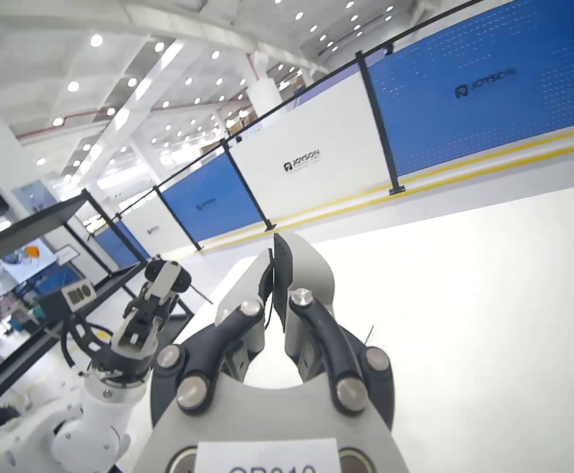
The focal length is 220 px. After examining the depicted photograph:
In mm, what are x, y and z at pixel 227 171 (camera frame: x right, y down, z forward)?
(-558, -791, 2505)

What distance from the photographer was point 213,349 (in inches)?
2.82

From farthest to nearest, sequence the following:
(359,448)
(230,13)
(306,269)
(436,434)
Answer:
1. (230,13)
2. (436,434)
3. (306,269)
4. (359,448)

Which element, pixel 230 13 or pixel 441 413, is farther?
pixel 230 13

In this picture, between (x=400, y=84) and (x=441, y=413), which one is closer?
(x=441, y=413)

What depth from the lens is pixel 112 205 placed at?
457.3cm

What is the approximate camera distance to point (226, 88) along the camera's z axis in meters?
5.345

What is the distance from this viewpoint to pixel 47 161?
144.31 inches

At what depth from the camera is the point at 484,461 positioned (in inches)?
6.71

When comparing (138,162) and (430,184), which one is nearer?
(430,184)

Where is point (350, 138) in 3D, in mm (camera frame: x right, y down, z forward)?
(658, -894, 1836)

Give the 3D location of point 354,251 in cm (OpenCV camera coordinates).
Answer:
(19.1, 2.9, 52.5)

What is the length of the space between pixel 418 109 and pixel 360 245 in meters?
1.695

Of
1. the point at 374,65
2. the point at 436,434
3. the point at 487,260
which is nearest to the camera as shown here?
the point at 436,434

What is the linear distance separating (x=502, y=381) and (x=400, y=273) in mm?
209

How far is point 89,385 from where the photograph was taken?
0.774 ft

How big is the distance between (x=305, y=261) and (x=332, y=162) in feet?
6.967

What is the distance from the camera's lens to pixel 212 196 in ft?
9.094

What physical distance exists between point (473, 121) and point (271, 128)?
1647 millimetres

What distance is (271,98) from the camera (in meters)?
4.706

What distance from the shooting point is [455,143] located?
1583mm

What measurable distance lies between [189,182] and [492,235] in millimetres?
2905

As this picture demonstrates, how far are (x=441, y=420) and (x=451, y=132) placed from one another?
81.86 inches
